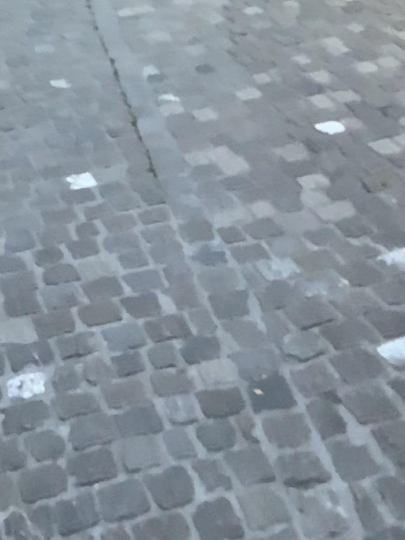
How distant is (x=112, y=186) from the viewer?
9.04ft

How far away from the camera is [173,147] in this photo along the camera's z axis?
297cm

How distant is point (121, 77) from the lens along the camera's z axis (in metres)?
3.48

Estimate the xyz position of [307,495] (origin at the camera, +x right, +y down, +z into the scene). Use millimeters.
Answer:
(196, 421, 1741)

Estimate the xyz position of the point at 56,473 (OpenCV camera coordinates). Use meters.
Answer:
(-0.29, 0.40, 1.78)

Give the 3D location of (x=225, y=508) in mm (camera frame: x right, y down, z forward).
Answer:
(42, 441, 1711)

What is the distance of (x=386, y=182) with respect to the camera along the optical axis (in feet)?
8.90

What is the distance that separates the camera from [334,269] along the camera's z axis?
236cm

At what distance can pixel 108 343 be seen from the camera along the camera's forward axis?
2126mm

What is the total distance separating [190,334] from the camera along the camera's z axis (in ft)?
7.07

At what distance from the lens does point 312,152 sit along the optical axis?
2.90 meters

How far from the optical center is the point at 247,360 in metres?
2.07
